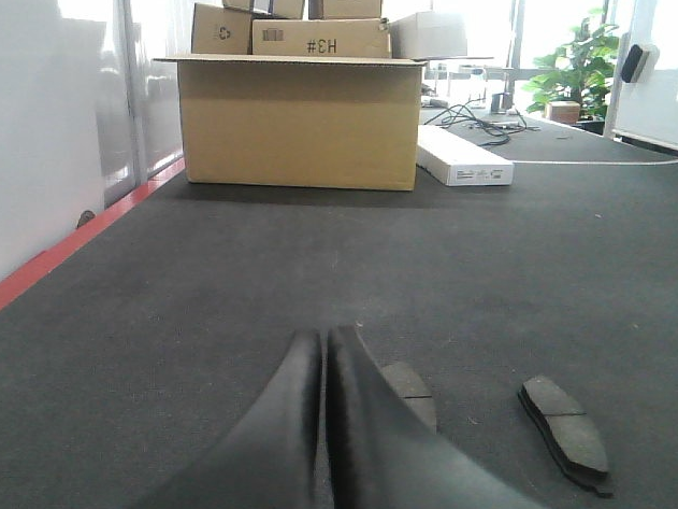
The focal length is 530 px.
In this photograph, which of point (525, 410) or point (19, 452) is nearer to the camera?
point (19, 452)

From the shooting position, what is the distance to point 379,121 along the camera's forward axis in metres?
0.985

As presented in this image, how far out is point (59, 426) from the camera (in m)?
0.384

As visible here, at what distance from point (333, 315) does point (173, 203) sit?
488 millimetres

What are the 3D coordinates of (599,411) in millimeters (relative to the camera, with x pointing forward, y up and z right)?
(422, -120, 198)

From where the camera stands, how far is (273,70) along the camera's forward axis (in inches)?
37.49

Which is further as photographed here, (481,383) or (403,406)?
(481,383)

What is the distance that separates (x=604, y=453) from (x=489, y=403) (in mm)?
87

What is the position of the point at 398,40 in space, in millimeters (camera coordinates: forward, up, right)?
(951, 387, 106)

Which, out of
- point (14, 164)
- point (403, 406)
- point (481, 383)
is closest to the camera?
point (403, 406)

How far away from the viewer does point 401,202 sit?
961 millimetres

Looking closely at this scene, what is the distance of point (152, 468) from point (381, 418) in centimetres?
31.6

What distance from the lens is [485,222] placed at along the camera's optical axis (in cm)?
86.7

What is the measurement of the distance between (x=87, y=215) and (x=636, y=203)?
0.967 metres

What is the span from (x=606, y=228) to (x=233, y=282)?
1.957 feet

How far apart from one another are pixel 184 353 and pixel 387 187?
0.643m

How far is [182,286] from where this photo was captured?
606 millimetres

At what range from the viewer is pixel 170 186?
1033mm

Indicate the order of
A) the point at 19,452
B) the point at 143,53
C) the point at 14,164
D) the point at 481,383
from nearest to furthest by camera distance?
the point at 19,452
the point at 481,383
the point at 14,164
the point at 143,53

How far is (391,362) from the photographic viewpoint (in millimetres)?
473

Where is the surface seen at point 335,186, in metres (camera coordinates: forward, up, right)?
(1.037, 0.133, -0.007)

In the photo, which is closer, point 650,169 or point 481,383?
point 481,383

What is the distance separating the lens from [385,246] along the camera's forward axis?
0.744 m
